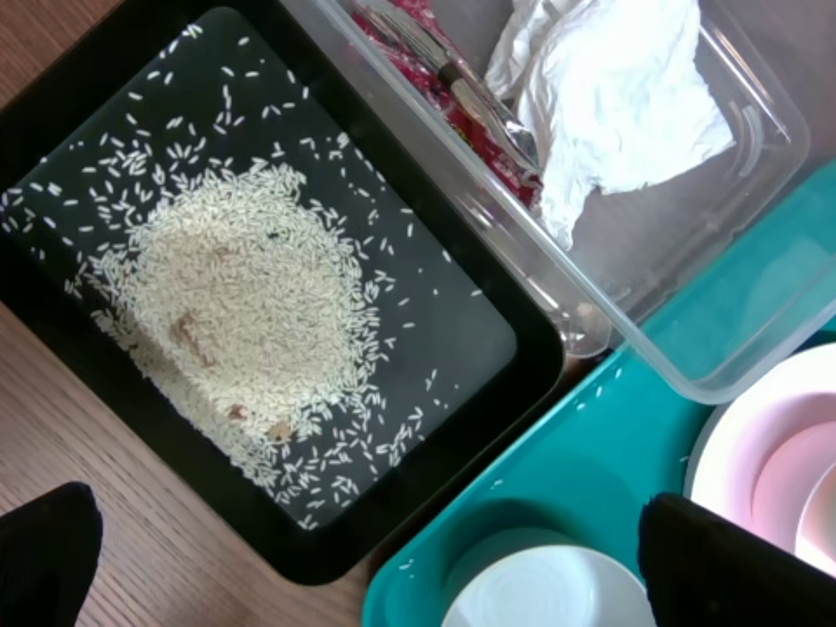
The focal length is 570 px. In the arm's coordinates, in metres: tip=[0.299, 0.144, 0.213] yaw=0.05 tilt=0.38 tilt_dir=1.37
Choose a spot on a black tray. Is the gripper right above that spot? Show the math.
Black tray: pixel (40, 124)
Going straight down, the gripper lands at: (331, 342)
Error right in the picture ≈ -0.144 m
Error up in the picture ≈ 0.109 m
Picture right, in the arm's axes = (cos(yaw), sin(yaw)) = (cos(0.05), sin(0.05)) = (0.999, 0.050)
Picture up, in the arm's axes = (-sin(yaw), cos(yaw)) = (-0.050, 0.999)
Move = error right * picture right + error up * picture up = -0.144 * (0.999, 0.050) + 0.109 * (-0.050, 0.999) = (-0.149, 0.102) m
Target = tip + move = (0.299, 0.144) + (-0.149, 0.102) = (0.150, 0.246) m
Distance to move = sqrt((-0.149)^2 + 0.102^2) = 0.181 m
Lined up (within 0.02 m)? 0.181 >= 0.02, so no
